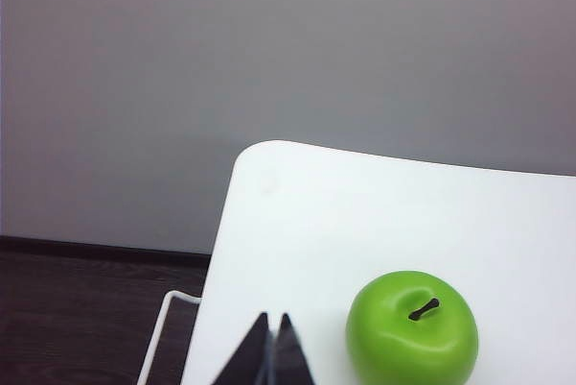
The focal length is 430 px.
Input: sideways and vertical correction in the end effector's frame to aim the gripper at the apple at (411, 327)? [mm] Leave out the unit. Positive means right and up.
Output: [64, -129]
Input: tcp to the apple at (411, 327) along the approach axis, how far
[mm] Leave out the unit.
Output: 108
